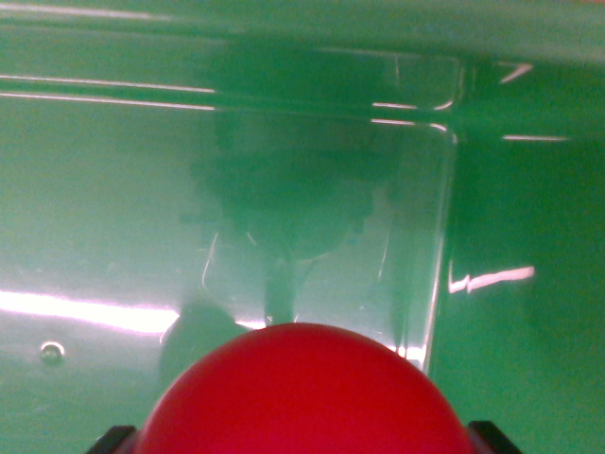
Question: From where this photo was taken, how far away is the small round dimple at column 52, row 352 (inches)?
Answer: roughly 10.3 inches

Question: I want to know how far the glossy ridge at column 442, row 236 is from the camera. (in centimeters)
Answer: roughly 24.9 centimeters

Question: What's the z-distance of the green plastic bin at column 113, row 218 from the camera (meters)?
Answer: roughly 0.245 meters

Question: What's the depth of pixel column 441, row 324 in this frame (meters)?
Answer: roughly 0.259 meters

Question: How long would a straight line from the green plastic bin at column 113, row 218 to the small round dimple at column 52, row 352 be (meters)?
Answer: roughly 0.070 meters

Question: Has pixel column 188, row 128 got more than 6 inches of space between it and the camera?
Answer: yep

